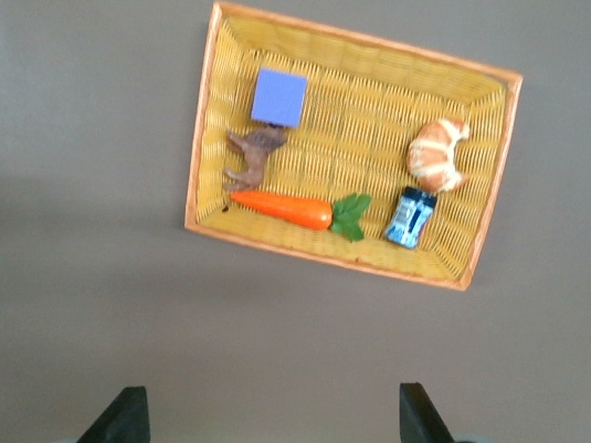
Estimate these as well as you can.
How far away does the yellow basket sit from the point where this was shot? Tell me briefly.
Looks like 0.580 m.
I need the width of the yellow basket. Answer in a sentence.
It's about 0.390 m across.
distance from the carrot at (313, 213) to the yellow basket at (373, 88)? Tell me briefly.
Best guess: 0.189 m.
